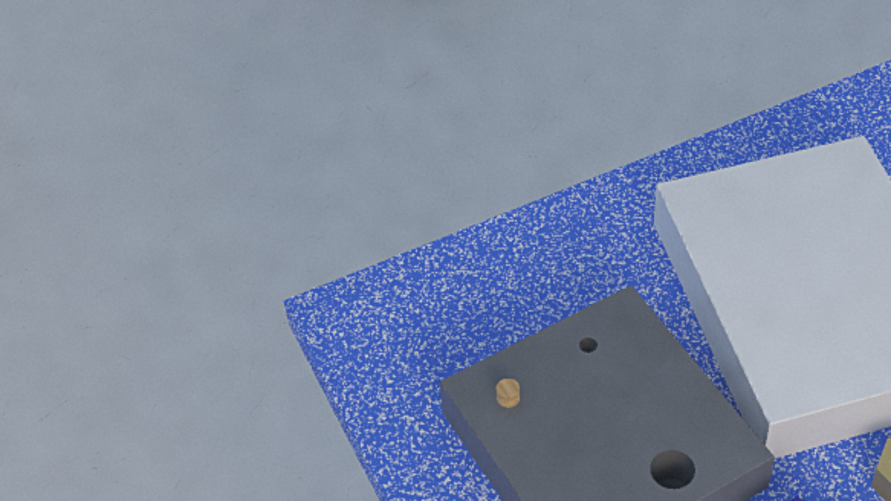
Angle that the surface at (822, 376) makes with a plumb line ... 90 deg
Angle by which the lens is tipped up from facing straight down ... 39 deg
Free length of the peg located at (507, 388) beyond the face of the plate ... 0.4 inches
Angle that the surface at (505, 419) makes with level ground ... 0 deg
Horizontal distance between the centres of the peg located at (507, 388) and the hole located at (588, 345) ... 2.4 inches
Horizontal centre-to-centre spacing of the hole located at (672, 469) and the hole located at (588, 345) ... 3.9 inches
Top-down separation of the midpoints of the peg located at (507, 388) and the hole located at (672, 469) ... 4.2 inches
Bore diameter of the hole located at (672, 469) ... 1.0 inches
